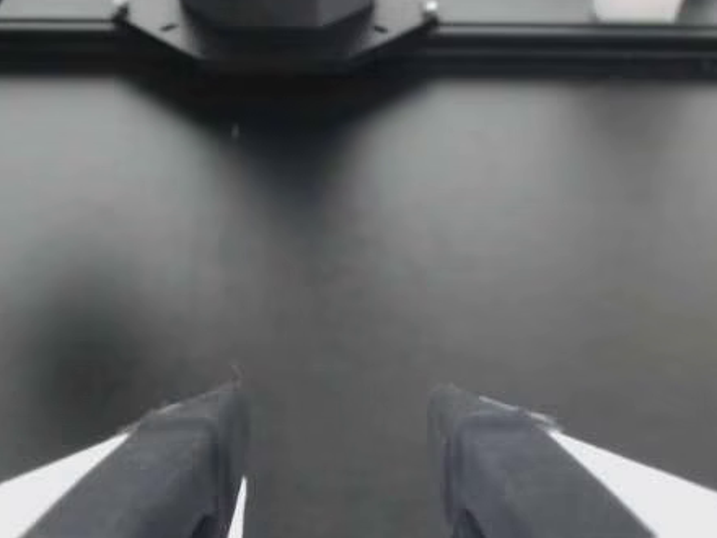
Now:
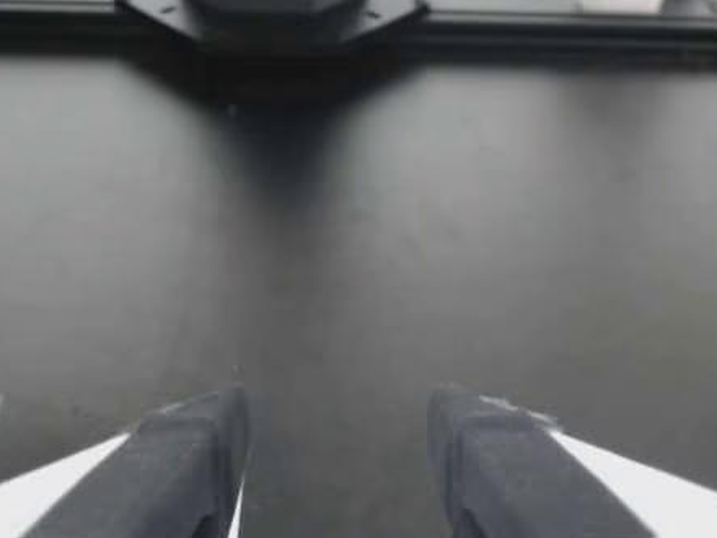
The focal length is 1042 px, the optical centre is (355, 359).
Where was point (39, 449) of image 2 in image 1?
hidden
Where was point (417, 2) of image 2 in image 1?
[426, 15]
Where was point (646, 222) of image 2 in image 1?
[665, 242]
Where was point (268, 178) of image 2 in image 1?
[271, 201]
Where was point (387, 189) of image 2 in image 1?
[394, 211]
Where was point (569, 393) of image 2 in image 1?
[587, 427]
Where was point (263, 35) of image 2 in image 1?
[266, 51]
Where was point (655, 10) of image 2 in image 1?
[673, 19]
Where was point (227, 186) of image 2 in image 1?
[229, 210]
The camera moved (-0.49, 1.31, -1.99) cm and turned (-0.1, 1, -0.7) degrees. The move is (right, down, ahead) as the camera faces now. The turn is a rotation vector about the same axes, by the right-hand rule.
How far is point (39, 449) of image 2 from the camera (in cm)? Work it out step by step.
In image 1: hidden, so can't triangulate
Depth by eye ≈ 41.1 cm
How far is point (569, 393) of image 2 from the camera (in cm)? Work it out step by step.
In image 1: (587, 427)
Lens distortion: small
Without the rotation = (587, 427) rotated by (0.1, -1, 0.7) degrees = (567, 428)
Parallax in y = 428 - 393 = 35 px
Pixels from centre = 428 - 359 = 69 px
Depth = (focal length * move down - pixels from centre * move ahead) / parallax = (1042 * 1.31 - 69 * (-1.99)) / 35 = (1365.02 - (-137.31)) / 35 = 1502.33 / 35 = 42.9 cm
